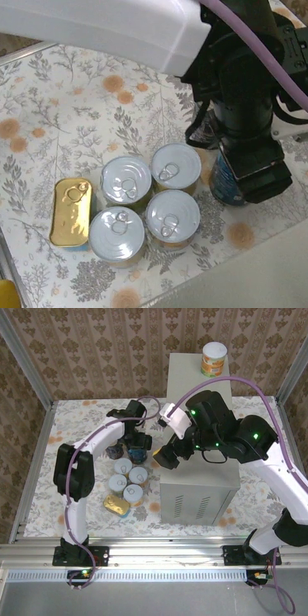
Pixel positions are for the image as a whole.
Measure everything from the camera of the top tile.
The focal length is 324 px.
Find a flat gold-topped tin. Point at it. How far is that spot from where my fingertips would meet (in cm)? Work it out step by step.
Where the fingertips would meet: pixel (179, 292), depth ≈ 9.3 cm
Flat gold-topped tin: pixel (71, 211), depth ≈ 45.1 cm
Forward = object depth − fingertip depth = 45.1 − 9.3 = 35.8 cm
Right of the fingertips ≈ -14.7 cm
Down from the fingertips ≈ 2.3 cm
Straight-line distance = √(forward² + right² + down²) = √(35.8² + (-14.7)² + 2.3²) = 38.8 cm
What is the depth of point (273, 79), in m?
0.238
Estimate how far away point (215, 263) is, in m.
0.475
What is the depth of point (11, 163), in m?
0.534
